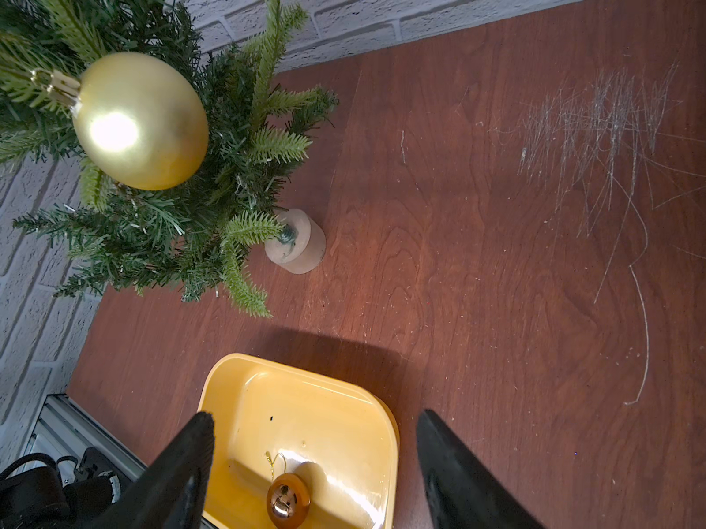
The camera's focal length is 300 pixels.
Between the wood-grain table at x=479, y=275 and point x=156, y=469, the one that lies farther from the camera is the wood-grain table at x=479, y=275.
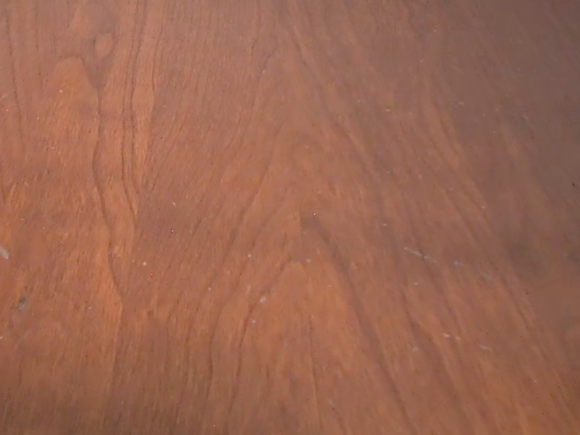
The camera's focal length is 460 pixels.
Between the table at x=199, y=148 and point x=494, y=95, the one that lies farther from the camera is point x=494, y=95.
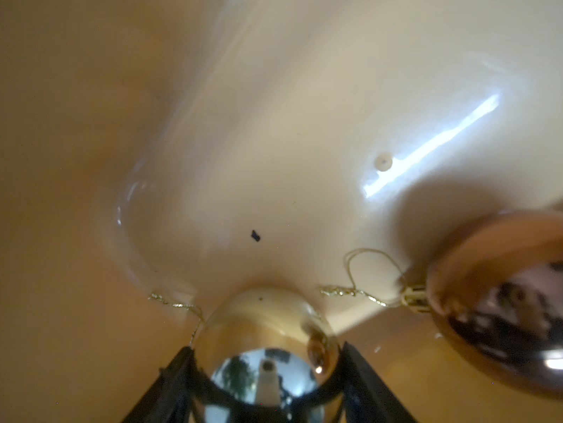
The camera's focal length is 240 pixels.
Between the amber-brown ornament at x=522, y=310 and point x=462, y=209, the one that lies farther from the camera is point x=462, y=209.
